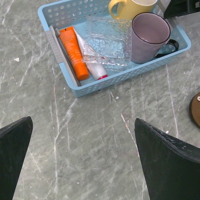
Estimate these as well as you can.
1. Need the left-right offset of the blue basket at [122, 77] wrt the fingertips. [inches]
3in to the right
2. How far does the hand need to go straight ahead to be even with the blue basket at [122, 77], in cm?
21cm
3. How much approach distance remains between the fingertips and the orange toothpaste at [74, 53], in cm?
28cm
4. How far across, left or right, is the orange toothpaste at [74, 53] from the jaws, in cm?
3cm to the left
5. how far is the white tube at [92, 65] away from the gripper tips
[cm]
29cm
